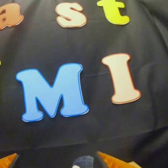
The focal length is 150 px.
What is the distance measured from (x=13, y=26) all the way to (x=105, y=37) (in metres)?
0.57

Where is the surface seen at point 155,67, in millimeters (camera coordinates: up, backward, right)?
(120, -817, 428)

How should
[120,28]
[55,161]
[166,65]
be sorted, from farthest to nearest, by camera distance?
1. [120,28]
2. [166,65]
3. [55,161]

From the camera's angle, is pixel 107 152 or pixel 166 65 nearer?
pixel 107 152

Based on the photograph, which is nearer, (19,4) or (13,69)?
(13,69)

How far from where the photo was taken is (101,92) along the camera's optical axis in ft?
2.61

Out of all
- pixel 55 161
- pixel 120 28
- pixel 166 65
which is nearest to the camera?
pixel 55 161

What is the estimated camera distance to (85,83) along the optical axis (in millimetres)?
790

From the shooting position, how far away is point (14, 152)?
671 millimetres

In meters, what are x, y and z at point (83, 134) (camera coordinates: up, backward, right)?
(-0.299, -0.744, 0.002)

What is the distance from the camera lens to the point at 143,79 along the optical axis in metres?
0.82

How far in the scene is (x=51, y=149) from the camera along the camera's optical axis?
709 mm

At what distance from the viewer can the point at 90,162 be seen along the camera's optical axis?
449 millimetres

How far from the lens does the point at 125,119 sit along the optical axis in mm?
771

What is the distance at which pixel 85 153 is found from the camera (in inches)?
28.52

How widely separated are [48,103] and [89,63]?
32.7cm

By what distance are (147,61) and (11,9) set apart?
0.97 metres

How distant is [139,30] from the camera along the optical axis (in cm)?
90.0

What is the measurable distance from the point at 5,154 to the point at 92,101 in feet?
1.95

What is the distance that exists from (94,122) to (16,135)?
427mm

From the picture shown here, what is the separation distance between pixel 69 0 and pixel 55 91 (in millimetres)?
746

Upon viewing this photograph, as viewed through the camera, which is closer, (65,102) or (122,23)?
(65,102)

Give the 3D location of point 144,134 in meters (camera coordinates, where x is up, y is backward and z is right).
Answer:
(-0.307, -0.740, 0.341)
